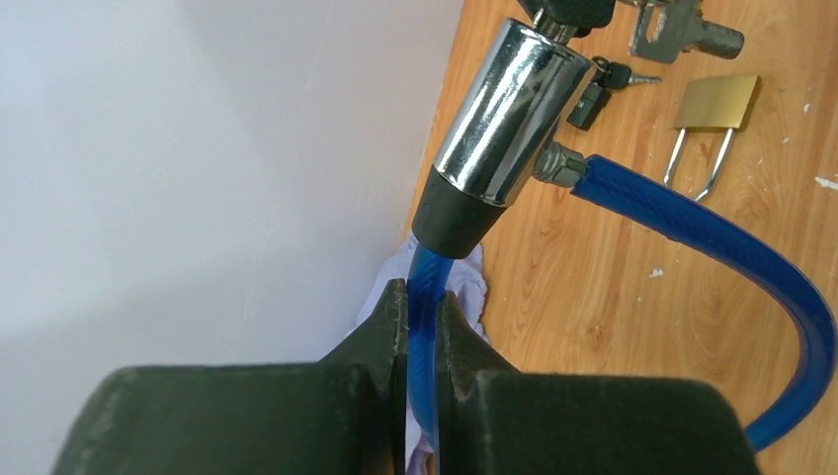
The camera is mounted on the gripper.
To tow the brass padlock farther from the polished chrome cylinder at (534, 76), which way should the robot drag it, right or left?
Right.
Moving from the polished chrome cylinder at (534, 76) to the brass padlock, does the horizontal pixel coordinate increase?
Yes.
